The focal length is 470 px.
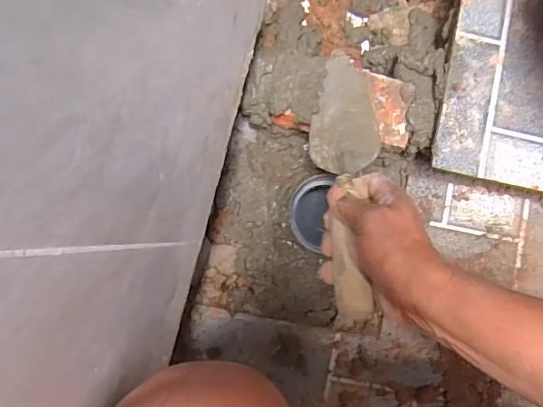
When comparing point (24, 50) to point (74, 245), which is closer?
point (24, 50)

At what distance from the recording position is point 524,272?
0.535 metres

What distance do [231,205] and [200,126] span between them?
234mm

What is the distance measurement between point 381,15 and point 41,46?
525 millimetres

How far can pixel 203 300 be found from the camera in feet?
1.852

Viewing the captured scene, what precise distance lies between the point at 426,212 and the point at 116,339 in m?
0.392

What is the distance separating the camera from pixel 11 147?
14.9 cm

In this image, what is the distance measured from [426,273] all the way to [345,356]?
242mm

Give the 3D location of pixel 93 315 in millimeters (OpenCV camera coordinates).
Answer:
(-84, 54, 246)

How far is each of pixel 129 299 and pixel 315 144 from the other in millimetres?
276

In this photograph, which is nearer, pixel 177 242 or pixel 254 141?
pixel 177 242

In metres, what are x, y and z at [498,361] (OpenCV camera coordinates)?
(0.155, 0.108, 0.303)

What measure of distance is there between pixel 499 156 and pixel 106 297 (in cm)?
40.7

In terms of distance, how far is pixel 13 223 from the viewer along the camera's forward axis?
0.160 meters

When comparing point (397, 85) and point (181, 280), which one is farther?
point (397, 85)

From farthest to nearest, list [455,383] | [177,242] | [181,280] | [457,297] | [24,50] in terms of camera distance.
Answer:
[455,383], [181,280], [177,242], [457,297], [24,50]

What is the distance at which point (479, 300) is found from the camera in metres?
0.308

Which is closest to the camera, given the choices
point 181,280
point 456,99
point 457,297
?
point 457,297

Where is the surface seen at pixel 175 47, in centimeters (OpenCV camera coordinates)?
(-5.0, -8.4, 26.4)

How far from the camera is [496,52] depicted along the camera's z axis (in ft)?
1.595

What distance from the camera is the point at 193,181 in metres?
0.378

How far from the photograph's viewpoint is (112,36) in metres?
0.192

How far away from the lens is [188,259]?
43.3cm
